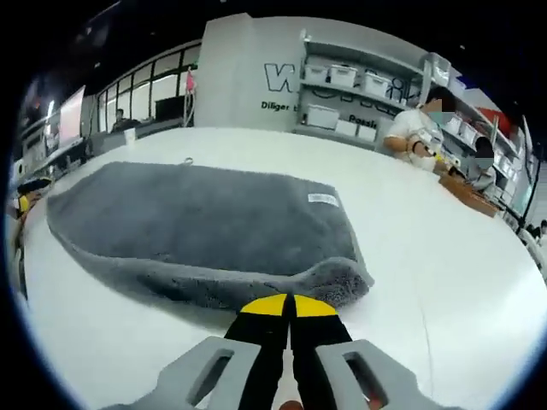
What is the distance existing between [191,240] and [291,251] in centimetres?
11.1

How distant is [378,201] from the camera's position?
1.107 ft

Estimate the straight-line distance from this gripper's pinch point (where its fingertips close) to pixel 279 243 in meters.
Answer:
0.073

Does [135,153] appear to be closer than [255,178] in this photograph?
No

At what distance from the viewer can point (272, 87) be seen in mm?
2175

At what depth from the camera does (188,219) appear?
20.9cm

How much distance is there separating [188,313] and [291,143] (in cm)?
70.4

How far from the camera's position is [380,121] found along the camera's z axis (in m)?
1.165

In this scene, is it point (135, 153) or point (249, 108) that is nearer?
point (135, 153)

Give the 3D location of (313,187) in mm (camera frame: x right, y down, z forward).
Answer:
(57, -47, 332)

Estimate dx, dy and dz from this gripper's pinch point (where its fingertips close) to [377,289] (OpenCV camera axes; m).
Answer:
(0.087, 0.024, 0.029)

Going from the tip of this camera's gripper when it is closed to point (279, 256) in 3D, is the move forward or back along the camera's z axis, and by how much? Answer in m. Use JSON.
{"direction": "forward", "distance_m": 0.050}

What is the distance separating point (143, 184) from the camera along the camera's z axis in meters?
0.279

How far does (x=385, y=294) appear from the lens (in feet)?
0.496

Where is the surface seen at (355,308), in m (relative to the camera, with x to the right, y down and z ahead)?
(0.066, 0.087, 0.138)

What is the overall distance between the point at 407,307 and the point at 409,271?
0.059 meters

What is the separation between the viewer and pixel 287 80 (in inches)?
82.22

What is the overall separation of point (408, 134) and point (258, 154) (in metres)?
1.006

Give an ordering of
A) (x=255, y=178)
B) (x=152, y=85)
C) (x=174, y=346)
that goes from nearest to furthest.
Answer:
(x=174, y=346) → (x=255, y=178) → (x=152, y=85)

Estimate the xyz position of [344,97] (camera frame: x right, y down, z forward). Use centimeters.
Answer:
(87.2, -161.6, 205.7)

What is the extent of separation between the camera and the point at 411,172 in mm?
683

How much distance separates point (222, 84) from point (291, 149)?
2518 mm

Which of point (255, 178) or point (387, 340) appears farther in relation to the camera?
point (255, 178)

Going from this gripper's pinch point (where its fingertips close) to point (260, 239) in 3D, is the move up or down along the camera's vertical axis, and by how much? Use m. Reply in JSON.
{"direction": "up", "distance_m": 0.026}

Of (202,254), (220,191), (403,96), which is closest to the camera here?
(202,254)

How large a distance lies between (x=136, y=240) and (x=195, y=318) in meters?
0.126

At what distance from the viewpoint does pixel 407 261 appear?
7.58 inches
